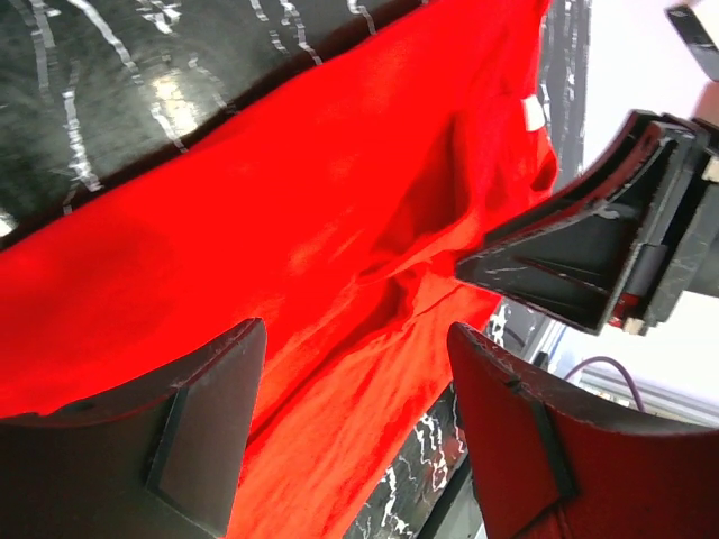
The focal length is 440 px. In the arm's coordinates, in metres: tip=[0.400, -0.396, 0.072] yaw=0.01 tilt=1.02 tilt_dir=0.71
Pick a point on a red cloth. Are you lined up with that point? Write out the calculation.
Red cloth: pixel (322, 216)
Spot straight below the gripper: (265, 299)
Error right in the picture ≈ 0.030 m
Error up in the picture ≈ 0.031 m
Picture right, in the arm's axes = (cos(yaw), sin(yaw)) = (cos(0.01), sin(0.01)) = (1.000, 0.010)
Picture up, in the arm's axes = (-sin(yaw), cos(yaw)) = (-0.010, 1.000)
Move = error right · picture right + error up · picture up = 0.030 · (1.000, 0.010) + 0.031 · (-0.010, 1.000) = (0.030, 0.031) m
New position = tip + move = (0.400, -0.396) + (0.030, 0.031) = (0.430, -0.365) m
Distance to move = √(0.030² + 0.031²) = 0.043 m
Lined up (within 0.02 m)? 0.043 ≥ 0.02, so no
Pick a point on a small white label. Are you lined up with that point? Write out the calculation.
Small white label: pixel (535, 120)
Spot straight below the gripper: (265, 299)
Error right in the picture ≈ 0.258 m
Error up in the picture ≈ 0.081 m
Picture right, in the arm's axes = (cos(yaw), sin(yaw)) = (cos(0.01), sin(0.01)) = (1.000, 0.010)
Picture up, in the arm's axes = (-sin(yaw), cos(yaw)) = (-0.010, 1.000)
Move = error right · picture right + error up · picture up = 0.258 · (1.000, 0.010) + 0.081 · (-0.010, 1.000) = (0.257, 0.084) m
New position = tip + move = (0.400, -0.396) + (0.257, 0.084) = (0.657, -0.312) m
Distance to move = √(0.257² + 0.084²) = 0.270 m
Lined up (within 0.02 m)? 0.270 ≥ 0.02, so no
